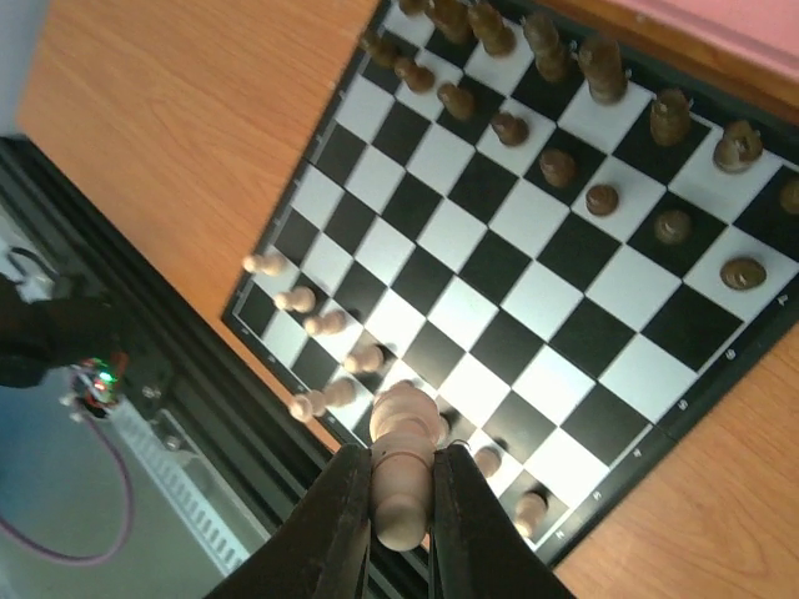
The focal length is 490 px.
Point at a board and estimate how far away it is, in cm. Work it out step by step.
Position in the image: (569, 340)
Edge pixels: (302, 157), (737, 379)
Span in the image = sqrt((737 - 302)^2 + (379 - 157)^2) = 488 px
Actual span: about 27.9 cm
Distance = focal length * actual span / span in the image = 490 * 27.9 / 488 = 28.0 cm
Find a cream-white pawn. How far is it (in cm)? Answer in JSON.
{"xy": [301, 300], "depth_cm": 32.1}
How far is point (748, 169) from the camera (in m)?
0.216
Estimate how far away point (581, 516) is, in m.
0.259
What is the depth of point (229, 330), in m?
0.371
